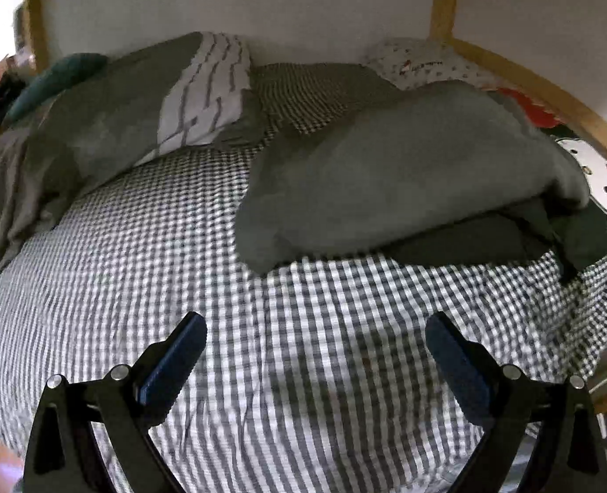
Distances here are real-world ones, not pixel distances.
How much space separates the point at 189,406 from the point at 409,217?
299mm

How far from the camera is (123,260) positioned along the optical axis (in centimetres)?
32.9

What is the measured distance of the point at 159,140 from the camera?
45.4 centimetres

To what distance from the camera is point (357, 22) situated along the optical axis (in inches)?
32.41

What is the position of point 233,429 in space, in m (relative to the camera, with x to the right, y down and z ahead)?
(-0.069, 0.174, 0.210)

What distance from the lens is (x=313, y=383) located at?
24.0 centimetres

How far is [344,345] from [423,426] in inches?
4.78

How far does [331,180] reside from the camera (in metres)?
0.288

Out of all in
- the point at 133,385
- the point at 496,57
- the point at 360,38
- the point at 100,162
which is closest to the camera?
the point at 133,385

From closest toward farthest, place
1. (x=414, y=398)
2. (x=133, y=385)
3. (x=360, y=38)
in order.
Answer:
1. (x=133, y=385)
2. (x=414, y=398)
3. (x=360, y=38)

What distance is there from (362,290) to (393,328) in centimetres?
5.7

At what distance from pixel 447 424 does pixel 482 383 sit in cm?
21.2

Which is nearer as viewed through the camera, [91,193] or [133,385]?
[133,385]

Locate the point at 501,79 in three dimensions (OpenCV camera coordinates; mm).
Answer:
(620, -529, 562)

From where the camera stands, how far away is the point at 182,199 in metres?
0.411

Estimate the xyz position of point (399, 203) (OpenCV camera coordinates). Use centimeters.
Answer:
(9.9, -4.4, 26.6)

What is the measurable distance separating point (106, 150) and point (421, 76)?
34.32 inches

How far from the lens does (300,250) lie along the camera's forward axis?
1.000ft

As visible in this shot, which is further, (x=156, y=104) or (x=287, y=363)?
(x=156, y=104)

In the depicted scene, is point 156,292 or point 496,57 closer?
point 156,292

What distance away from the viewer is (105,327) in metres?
0.262

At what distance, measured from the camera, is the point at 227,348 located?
0.262 meters

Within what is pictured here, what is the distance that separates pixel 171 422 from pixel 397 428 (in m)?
0.224
